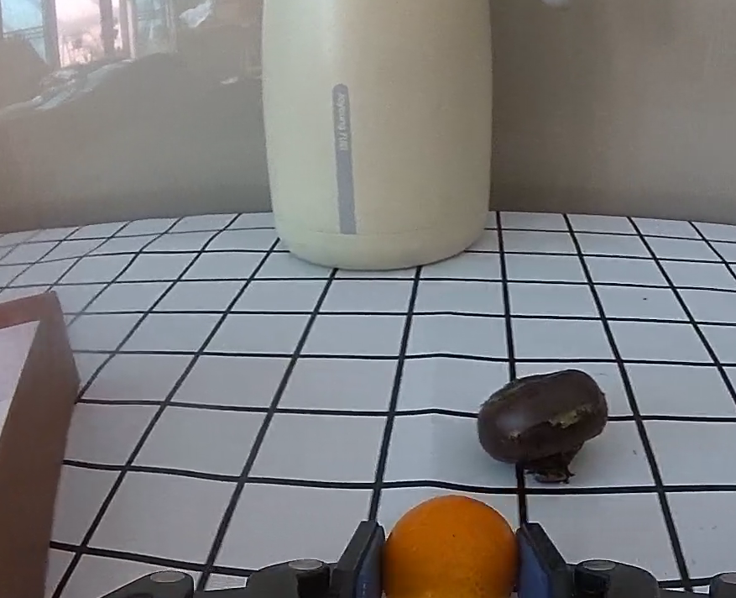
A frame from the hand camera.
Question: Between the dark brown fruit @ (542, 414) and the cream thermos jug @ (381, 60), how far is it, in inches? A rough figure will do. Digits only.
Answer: 8

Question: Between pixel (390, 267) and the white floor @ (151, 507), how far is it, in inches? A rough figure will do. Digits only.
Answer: 7

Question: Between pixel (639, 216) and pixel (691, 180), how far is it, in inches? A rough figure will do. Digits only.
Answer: 2

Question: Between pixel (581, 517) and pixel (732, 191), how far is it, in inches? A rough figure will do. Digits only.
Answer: 14

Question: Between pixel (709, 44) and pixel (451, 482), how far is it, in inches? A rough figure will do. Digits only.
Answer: 15

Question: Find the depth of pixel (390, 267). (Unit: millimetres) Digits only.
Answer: 339

